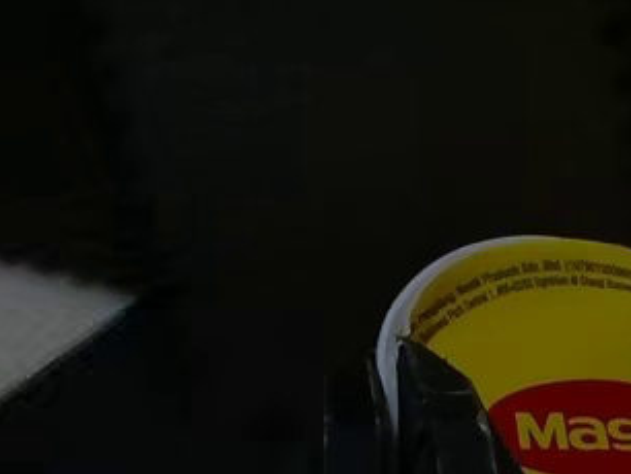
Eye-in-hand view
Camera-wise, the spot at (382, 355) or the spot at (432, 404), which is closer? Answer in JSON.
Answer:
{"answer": "spot at (432, 404)"}
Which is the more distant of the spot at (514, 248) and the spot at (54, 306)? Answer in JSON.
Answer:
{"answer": "spot at (54, 306)"}
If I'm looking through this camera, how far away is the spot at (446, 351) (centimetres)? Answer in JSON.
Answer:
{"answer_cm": 14.0}
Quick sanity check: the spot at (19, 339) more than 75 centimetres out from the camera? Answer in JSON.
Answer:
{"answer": true}
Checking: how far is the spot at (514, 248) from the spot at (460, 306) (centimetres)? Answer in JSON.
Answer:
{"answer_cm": 1.5}
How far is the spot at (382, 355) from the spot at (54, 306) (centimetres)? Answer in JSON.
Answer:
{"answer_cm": 103.4}
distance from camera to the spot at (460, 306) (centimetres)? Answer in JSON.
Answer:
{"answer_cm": 14.3}
